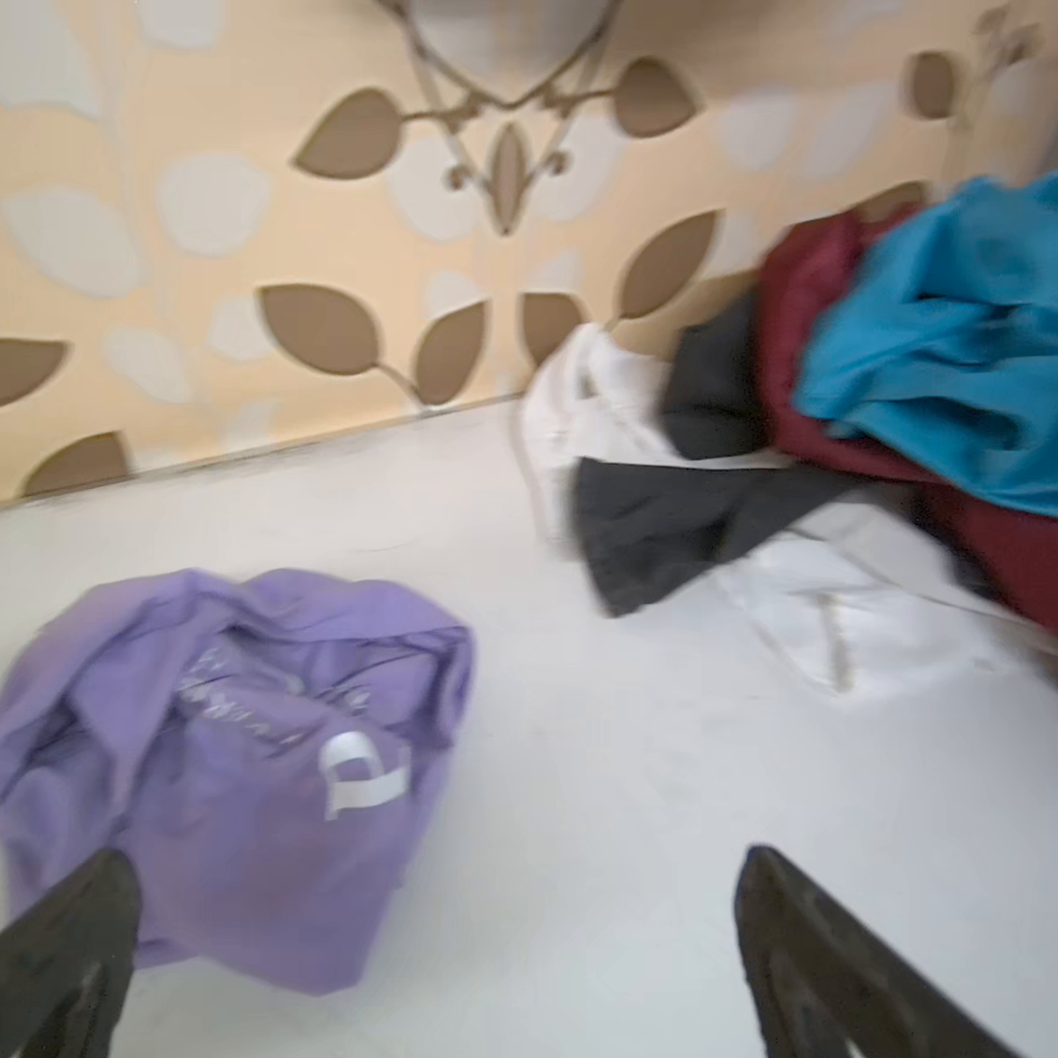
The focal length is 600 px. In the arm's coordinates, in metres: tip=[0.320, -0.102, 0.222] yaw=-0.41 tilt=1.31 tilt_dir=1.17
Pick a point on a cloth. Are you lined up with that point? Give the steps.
Cloth: pixel (223, 728)
Where the gripper would land if lowered straight down: below the picture
Offset right in the picture: about -0.099 m
Offset up in the picture: about 0.114 m
Picture right, in the arm's axes = (cos(yaw), sin(yaw)) = (cos(-0.41), sin(-0.41)) = (0.917, -0.399)
Picture up, in the arm's axes = (-sin(yaw), cos(yaw)) = (0.399, 0.917)
Move = offset right * picture right + offset up * picture up = -0.099 * (0.917, -0.399) + 0.114 * (0.399, 0.917) = (-0.045, 0.144) m
New position = tip + move = (0.320, -0.102) + (-0.045, 0.144) = (0.275, 0.042) m
Distance to move = sqrt((-0.045)^2 + 0.144^2) = 0.151 m
Lined up (within 0.02 m)? 0.151 >= 0.02, so no
